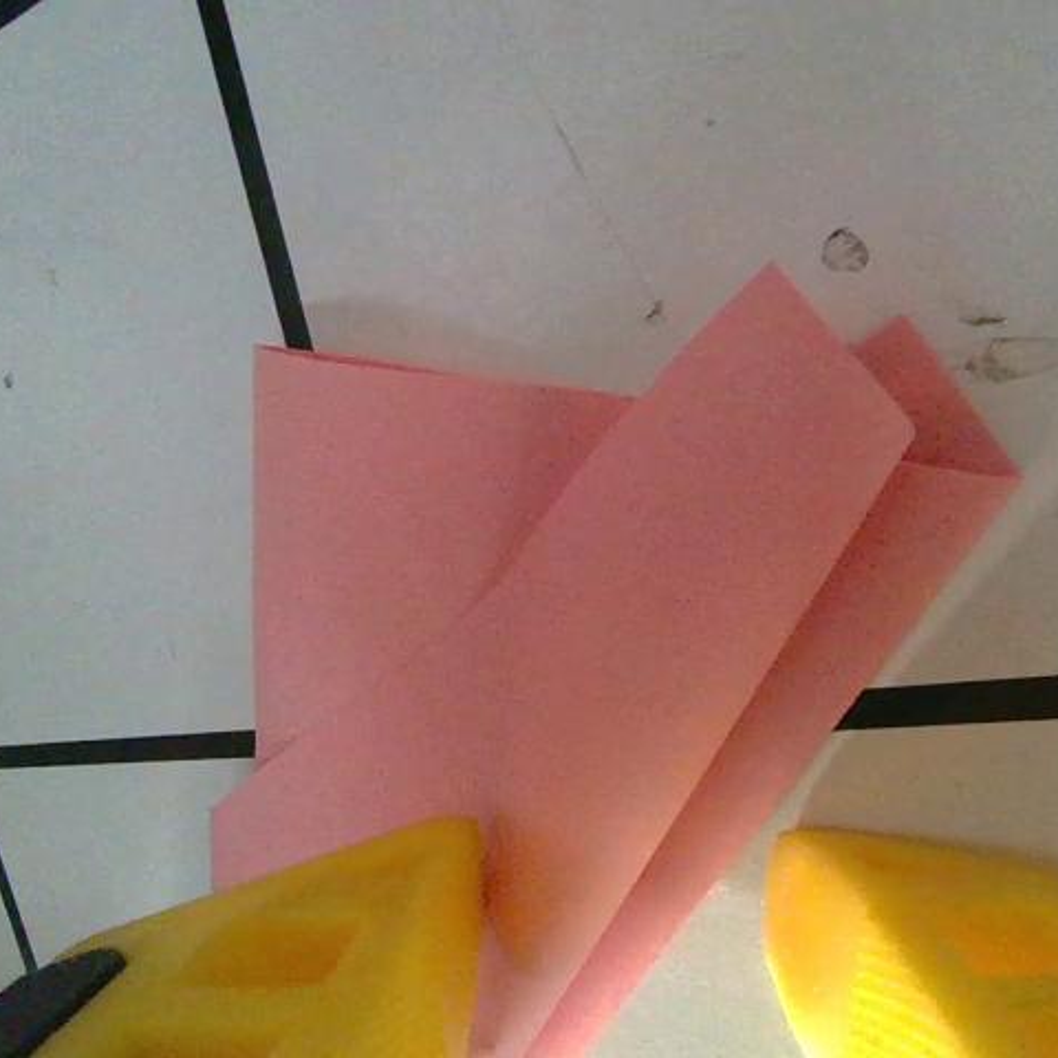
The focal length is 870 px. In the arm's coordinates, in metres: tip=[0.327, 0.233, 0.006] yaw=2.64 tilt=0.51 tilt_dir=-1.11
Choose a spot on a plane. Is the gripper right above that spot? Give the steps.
Plane: pixel (642, 640)
Going straight down, the gripper lands at: (637, 859)
Gap right in the picture ≈ 0.004 m
Gap up in the picture ≈ 0.027 m
Picture right, in the arm's axes = (cos(yaw), sin(yaw)) = (cos(2.64), sin(2.64)) = (-0.877, 0.481)
Picture up, in the arm's axes = (-sin(yaw), cos(yaw)) = (-0.481, -0.877)
Move = gap right * picture right + gap up * picture up = 0.004 * (-0.877, 0.481) + 0.027 * (-0.481, -0.877) = (-0.016, -0.022) m
Target = tip + move = (0.327, 0.233) + (-0.016, -0.022) = (0.311, 0.211) m
Length of the move = sqrt((-0.016)^2 + (-0.022)^2) = 0.027 m
Lined up (within 0.02 m)? 0.027 >= 0.02, so no
